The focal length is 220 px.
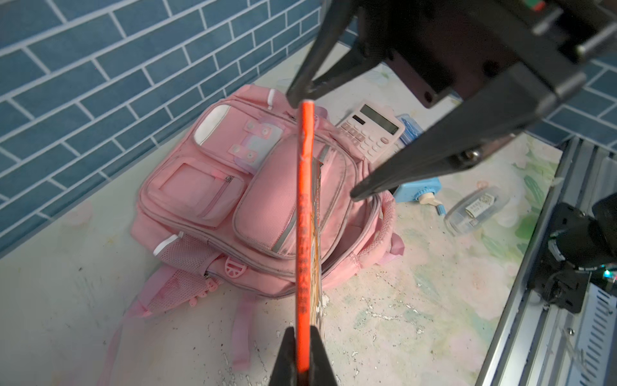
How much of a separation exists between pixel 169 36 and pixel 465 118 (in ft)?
1.773

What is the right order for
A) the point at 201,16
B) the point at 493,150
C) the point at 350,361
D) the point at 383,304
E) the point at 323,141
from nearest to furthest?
1. the point at 493,150
2. the point at 350,361
3. the point at 383,304
4. the point at 323,141
5. the point at 201,16

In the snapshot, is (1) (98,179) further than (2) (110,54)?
Yes

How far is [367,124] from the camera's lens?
487mm

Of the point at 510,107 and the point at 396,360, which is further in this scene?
the point at 396,360

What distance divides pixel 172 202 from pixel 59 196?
270 millimetres

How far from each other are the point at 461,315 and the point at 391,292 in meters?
0.113

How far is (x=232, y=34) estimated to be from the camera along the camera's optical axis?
0.514m

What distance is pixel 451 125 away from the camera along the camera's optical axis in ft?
0.315

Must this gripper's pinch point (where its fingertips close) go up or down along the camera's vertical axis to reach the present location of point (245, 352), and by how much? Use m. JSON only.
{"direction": "down", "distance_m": 0.147}

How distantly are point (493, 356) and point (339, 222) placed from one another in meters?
0.296

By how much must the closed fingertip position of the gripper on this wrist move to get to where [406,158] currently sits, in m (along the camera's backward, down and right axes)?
(-0.015, -0.076, 0.055)

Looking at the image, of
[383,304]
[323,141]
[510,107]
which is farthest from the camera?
[323,141]

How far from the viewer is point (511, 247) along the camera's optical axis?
1.302 ft

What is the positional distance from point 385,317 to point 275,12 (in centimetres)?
71.3

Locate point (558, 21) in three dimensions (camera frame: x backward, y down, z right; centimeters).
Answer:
(-7.6, -6.2, 9.0)

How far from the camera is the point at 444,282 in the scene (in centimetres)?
36.9

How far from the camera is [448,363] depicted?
32.1 centimetres

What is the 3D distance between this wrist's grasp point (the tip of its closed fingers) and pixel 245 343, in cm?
28.5

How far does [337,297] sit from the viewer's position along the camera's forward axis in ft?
1.176

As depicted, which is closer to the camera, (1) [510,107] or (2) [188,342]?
(1) [510,107]

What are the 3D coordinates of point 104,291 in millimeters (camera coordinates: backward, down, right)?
(-364, 127, -331)

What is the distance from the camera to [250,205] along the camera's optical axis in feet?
1.149

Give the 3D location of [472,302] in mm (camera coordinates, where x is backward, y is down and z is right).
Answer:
(-357, 141, 287)

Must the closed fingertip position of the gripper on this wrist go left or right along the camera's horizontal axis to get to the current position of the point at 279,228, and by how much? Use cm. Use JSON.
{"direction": "left", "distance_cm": 3.2}

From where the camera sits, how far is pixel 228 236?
34.2 centimetres

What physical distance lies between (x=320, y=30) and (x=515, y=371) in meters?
0.481
